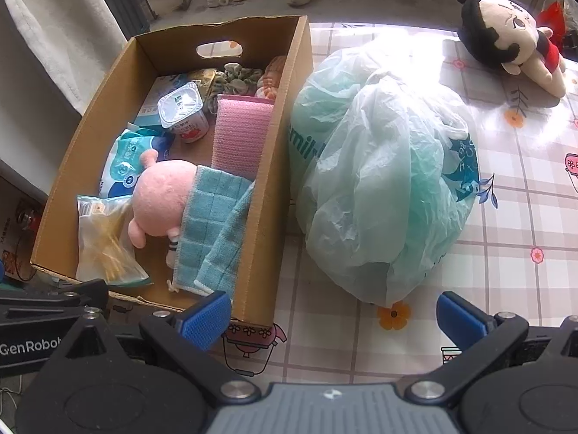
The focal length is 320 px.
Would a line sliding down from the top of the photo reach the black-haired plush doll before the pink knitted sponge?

yes

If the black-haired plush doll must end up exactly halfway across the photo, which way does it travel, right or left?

left

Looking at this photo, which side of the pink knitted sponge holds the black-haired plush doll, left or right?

right

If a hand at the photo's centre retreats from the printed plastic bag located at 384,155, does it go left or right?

left

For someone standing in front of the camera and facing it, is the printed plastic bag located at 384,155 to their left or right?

left

